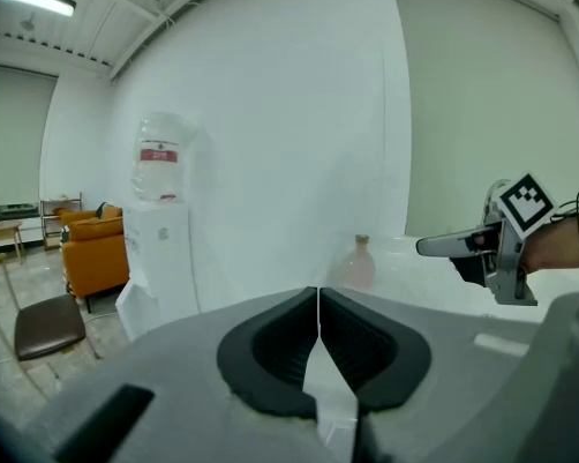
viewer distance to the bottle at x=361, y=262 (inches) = 14
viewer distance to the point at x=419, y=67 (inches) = 18
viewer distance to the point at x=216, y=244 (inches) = 35
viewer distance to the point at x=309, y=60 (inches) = 21
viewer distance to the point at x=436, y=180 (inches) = 22
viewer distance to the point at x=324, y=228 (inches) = 25
